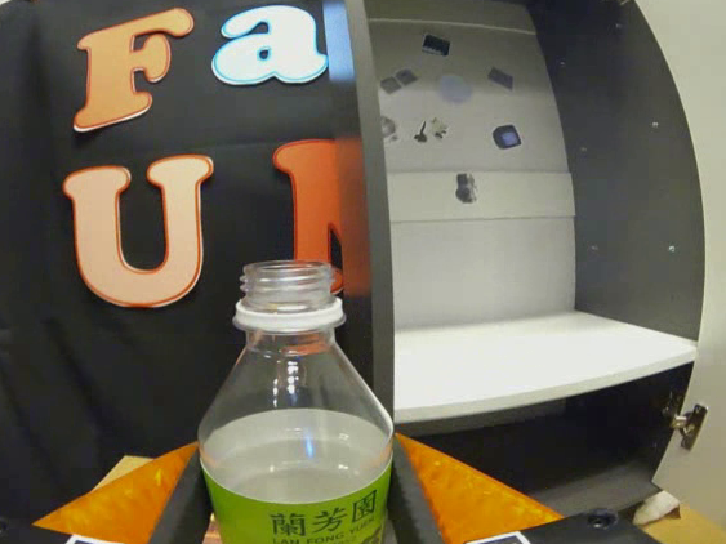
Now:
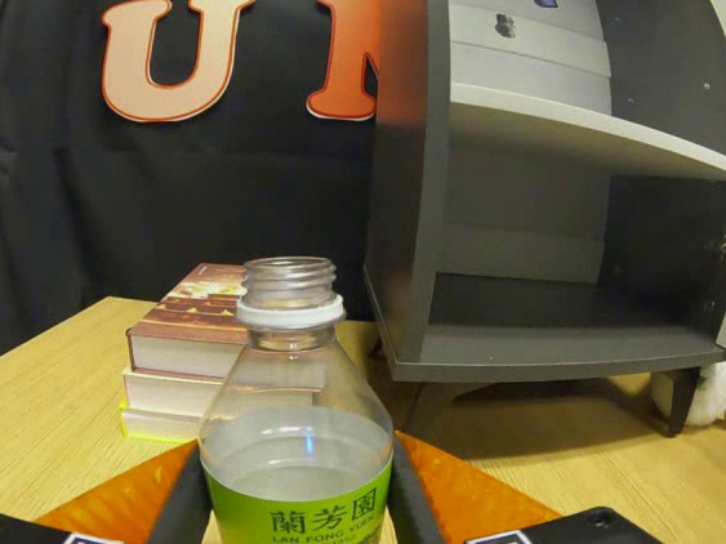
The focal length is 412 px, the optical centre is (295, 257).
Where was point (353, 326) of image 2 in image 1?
hidden
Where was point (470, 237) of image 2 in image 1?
hidden
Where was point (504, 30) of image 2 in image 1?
[465, 194]
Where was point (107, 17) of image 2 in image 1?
[68, 186]
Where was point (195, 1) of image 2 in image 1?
[153, 173]
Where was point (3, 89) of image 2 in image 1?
out of view
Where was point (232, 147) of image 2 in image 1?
[215, 327]
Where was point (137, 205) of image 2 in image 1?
[136, 378]
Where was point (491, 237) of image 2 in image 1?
hidden
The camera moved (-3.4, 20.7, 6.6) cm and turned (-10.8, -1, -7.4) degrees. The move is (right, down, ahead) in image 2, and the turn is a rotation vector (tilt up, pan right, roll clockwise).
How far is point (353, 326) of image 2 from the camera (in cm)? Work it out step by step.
Match in image 1: hidden, so can't triangulate
Depth ≈ 65.8 cm
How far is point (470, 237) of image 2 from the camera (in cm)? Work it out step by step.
Match in image 1: hidden, so can't triangulate
Depth ≈ 50.9 cm
